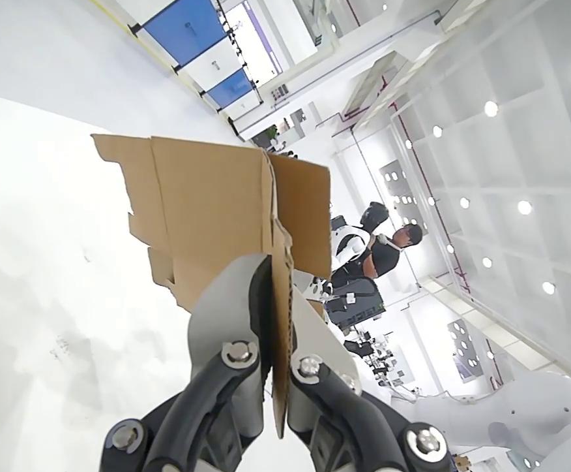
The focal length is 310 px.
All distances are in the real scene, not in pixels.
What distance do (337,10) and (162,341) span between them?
8.556 meters

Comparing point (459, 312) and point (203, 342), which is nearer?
point (203, 342)

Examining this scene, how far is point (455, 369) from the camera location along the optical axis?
6.955 metres

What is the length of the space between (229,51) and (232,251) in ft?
19.280

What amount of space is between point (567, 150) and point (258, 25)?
5.802 metres

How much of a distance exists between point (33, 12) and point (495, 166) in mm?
6685

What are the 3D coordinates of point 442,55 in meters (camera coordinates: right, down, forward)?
(2.931, -3.369, 6.311)

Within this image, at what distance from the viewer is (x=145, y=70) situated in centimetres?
374.1

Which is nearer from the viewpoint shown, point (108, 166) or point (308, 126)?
point (108, 166)

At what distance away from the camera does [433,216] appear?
7888mm

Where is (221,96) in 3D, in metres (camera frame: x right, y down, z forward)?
(-1.179, -2.560, 6.095)

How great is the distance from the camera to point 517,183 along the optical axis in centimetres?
556.8

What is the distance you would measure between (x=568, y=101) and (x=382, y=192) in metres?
4.011

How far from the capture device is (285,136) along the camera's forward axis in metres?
7.982

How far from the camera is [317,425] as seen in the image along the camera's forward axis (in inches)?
3.02

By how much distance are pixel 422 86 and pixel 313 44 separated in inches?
96.40

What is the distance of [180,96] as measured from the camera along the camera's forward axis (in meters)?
4.690

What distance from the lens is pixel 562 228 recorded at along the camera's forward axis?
4985 millimetres

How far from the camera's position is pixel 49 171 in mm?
412

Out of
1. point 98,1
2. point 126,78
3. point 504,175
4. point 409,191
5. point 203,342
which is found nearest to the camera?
point 203,342

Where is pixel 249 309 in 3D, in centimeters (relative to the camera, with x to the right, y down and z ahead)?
(-1.2, 2.4, 10.0)

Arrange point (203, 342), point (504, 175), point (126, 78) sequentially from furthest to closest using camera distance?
1. point (504, 175)
2. point (126, 78)
3. point (203, 342)

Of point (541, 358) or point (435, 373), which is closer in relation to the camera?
point (541, 358)
